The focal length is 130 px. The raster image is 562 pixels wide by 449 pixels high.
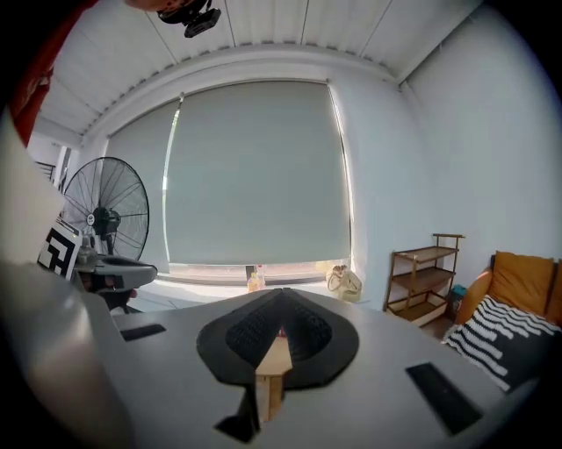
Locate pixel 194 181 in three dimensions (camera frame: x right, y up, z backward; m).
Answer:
(-0.804, 0.377, -1.036)

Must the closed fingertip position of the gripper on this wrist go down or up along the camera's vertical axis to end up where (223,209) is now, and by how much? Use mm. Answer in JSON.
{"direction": "up", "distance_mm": 175}

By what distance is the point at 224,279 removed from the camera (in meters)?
1.193

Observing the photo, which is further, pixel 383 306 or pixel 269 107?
pixel 269 107

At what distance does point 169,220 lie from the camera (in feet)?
3.379

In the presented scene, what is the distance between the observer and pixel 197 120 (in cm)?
102.2

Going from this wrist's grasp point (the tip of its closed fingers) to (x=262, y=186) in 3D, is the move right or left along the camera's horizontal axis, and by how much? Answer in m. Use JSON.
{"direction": "left", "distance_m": 0.171}

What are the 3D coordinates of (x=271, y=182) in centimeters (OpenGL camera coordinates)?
(-9.8, 34.0, -107.2)

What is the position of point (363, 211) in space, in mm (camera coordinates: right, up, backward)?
(633, 93, -950)

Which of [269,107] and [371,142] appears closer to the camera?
[371,142]

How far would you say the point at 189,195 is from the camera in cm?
103.6

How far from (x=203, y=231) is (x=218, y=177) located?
48.3 centimetres

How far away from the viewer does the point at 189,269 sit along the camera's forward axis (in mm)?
1169

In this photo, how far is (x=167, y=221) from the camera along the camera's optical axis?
3.374 ft

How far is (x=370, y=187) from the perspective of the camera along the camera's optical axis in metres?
0.914

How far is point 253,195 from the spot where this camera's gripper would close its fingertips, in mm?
1030

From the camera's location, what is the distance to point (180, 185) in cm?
103.0

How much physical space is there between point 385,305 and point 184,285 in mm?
1969

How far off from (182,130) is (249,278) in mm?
1659

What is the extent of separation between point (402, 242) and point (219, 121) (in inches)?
80.76

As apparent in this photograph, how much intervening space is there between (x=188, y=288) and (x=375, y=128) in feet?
7.677

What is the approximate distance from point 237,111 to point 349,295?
188.8 centimetres

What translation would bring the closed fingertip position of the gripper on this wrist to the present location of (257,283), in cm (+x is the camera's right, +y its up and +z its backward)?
(-19.7, -42.2, -87.6)

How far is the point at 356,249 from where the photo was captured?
1.066 meters
